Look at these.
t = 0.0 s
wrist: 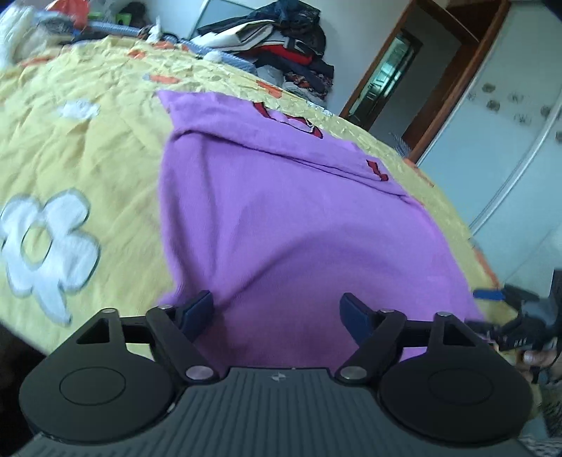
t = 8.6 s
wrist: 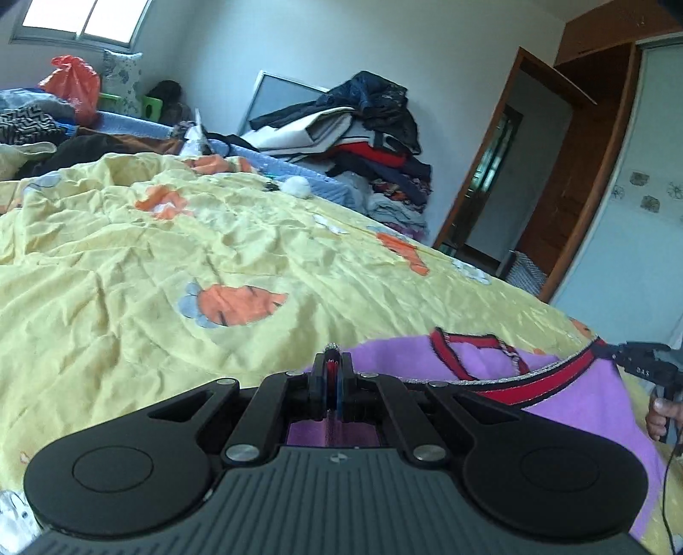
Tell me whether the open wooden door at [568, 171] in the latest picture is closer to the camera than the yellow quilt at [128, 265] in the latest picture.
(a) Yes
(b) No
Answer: (b) No
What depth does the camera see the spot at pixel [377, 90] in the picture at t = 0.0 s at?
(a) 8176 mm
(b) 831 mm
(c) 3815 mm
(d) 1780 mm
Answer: (c) 3815 mm
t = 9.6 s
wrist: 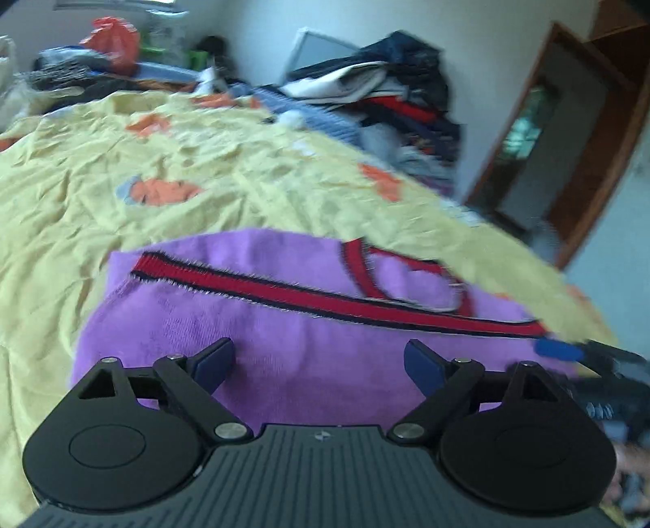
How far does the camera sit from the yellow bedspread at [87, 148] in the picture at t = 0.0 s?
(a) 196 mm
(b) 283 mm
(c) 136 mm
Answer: (a) 196 mm
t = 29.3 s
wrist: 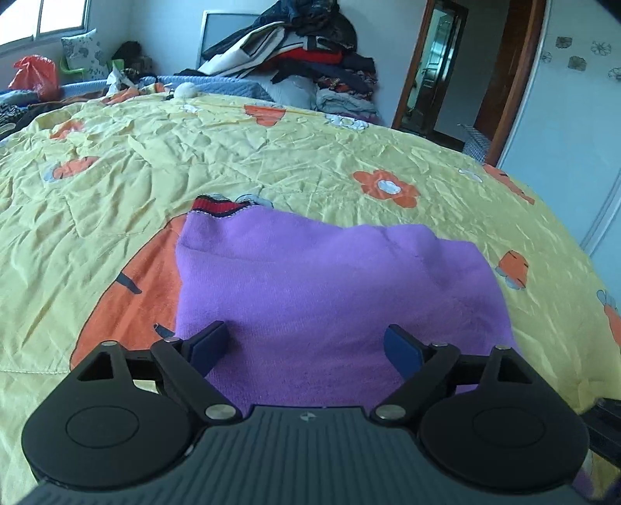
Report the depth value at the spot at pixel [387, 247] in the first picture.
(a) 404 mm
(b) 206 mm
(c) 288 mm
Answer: (c) 288 mm
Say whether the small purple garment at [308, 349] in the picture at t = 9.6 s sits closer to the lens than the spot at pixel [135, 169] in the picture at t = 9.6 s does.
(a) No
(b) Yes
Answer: (b) Yes
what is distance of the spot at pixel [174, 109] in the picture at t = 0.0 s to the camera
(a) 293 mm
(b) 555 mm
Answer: (a) 293 mm
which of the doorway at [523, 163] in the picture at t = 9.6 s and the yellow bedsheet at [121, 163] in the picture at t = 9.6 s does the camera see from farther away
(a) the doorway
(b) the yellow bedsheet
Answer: (a) the doorway
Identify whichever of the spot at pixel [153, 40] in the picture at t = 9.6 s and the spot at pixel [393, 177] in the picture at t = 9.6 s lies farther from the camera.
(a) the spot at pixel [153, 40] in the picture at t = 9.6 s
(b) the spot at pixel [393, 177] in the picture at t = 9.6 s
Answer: (a) the spot at pixel [153, 40] in the picture at t = 9.6 s
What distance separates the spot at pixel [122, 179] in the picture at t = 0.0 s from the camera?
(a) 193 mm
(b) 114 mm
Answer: (a) 193 mm
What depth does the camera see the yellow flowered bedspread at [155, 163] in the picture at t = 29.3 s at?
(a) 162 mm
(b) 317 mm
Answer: (b) 317 mm
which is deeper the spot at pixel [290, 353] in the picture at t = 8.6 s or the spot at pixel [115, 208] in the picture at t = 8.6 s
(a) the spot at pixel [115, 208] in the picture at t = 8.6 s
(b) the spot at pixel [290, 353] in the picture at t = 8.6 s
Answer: (a) the spot at pixel [115, 208] in the picture at t = 8.6 s
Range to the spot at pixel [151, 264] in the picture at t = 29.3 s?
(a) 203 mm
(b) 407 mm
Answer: (a) 203 mm
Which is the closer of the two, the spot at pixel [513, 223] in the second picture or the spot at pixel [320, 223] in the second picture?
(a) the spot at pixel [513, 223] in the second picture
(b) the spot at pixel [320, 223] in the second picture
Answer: (b) the spot at pixel [320, 223] in the second picture
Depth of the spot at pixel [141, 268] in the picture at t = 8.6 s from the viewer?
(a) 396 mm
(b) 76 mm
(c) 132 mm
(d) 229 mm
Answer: (d) 229 mm
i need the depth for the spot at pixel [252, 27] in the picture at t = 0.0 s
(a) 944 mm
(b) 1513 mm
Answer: (b) 1513 mm
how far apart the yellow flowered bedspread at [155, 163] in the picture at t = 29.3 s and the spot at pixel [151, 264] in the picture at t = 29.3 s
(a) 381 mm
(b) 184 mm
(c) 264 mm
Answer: (b) 184 mm
